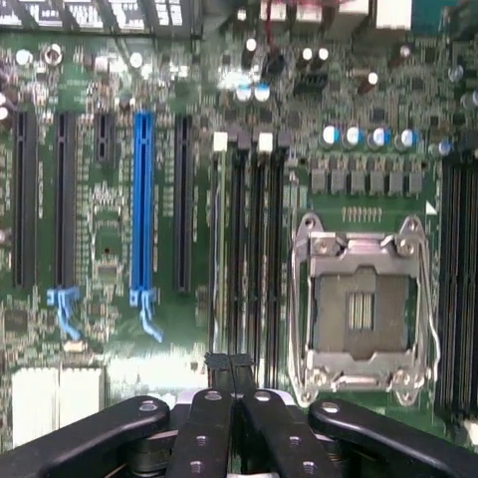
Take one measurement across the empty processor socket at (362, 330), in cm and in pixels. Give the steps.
Real size ≈ 8.5 cm
Edge pixels: (362, 232), (362, 390)
Size in pixels = 390 - 232 = 158 px
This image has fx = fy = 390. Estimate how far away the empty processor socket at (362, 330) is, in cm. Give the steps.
Distance from the camera = focal length · real size / size in pixels = 390 · 8.5 / 158 = 21.0 cm
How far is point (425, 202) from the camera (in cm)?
21.4
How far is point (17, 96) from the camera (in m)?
0.204
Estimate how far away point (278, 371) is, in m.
0.211
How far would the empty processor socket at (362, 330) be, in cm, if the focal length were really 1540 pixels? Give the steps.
Distance from the camera = focal length · real size / size in pixels = 1540 · 8.5 / 158 = 82.8 cm
